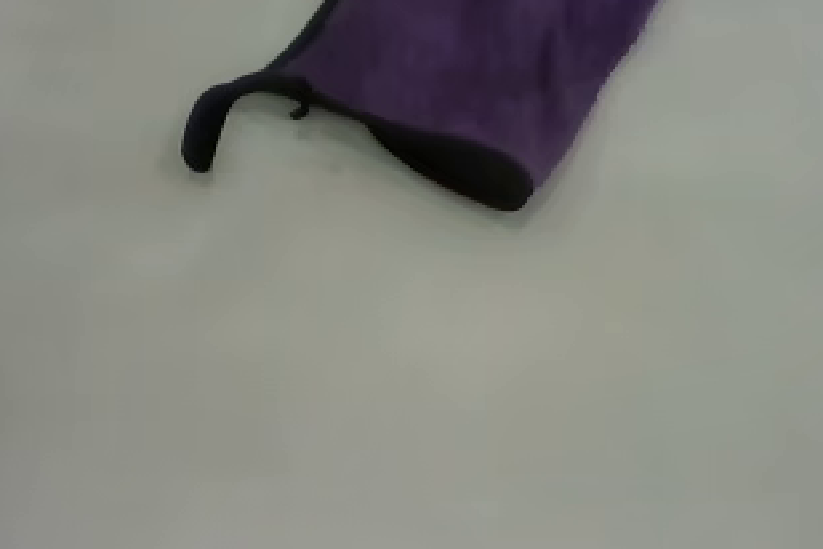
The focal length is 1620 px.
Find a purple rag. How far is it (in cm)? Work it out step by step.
Position in the image: (478, 17)
Endpoints: (325, 0), (565, 148)
Apparent size = √((565 - 325)² + (148 - 0)²) = 282 px
Real size ≈ 10.4 cm
Depth = focal length × real size / apparent size = 1620 × 10.4 / 282 = 59.7 cm
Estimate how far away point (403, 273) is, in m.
0.533
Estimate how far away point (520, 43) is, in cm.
57.3
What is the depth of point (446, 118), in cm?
55.6
